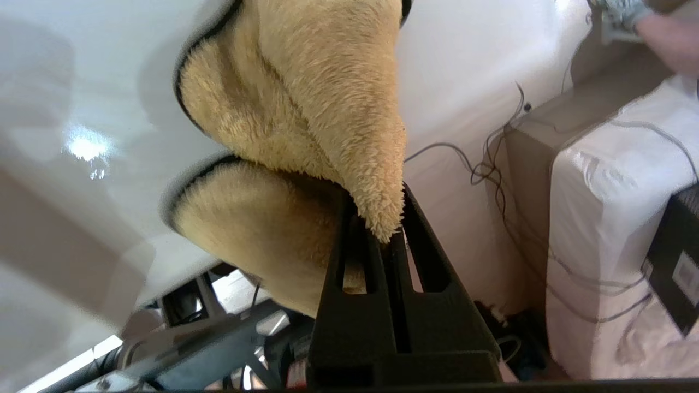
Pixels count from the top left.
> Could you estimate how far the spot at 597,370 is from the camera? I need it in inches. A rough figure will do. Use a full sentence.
In this image, the depth of the spot at 597,370 is roughly 48 in.
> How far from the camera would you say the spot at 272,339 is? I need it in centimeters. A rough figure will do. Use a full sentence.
From the viewpoint of this photo, the spot at 272,339 is 38 cm away.
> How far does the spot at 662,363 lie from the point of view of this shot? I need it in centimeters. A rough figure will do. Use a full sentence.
The z-distance from the camera to the spot at 662,363 is 122 cm.
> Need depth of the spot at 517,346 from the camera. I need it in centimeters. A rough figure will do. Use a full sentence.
From the lens, the spot at 517,346 is about 143 cm away.
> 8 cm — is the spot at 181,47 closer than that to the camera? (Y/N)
N
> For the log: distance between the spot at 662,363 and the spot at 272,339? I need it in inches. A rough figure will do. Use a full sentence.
The Euclidean distance from the spot at 662,363 to the spot at 272,339 measures 59 in.
